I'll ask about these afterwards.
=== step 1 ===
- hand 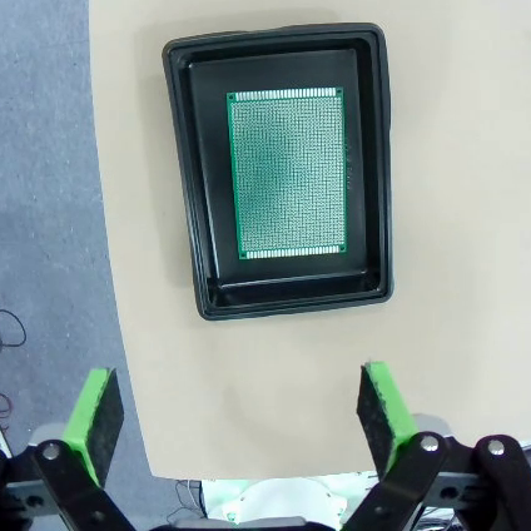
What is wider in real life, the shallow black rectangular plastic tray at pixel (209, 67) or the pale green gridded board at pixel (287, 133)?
the shallow black rectangular plastic tray
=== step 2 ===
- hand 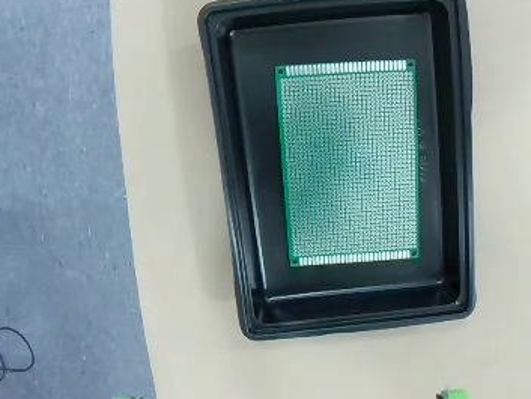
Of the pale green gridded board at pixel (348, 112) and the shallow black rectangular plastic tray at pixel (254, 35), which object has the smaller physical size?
the pale green gridded board
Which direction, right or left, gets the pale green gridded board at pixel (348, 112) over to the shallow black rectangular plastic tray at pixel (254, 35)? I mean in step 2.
left
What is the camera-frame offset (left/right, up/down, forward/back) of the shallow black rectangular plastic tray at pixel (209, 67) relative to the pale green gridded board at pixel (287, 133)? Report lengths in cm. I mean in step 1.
left by 5.3 centimetres, up by 4.3 centimetres, back by 1.4 centimetres
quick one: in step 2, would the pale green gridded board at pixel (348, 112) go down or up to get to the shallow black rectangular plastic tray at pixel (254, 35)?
up
